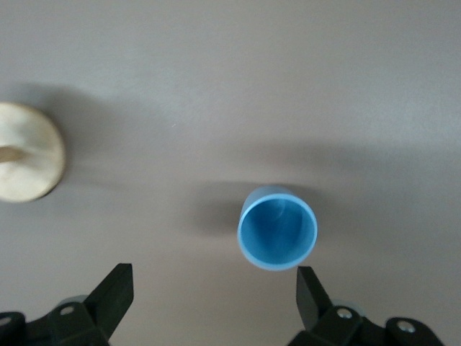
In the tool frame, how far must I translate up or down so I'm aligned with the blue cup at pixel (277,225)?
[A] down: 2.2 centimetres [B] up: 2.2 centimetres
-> [A] down: 2.2 centimetres
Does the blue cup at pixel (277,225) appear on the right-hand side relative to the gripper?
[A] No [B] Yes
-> [B] Yes
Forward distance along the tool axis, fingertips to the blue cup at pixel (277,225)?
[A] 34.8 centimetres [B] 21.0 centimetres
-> [B] 21.0 centimetres
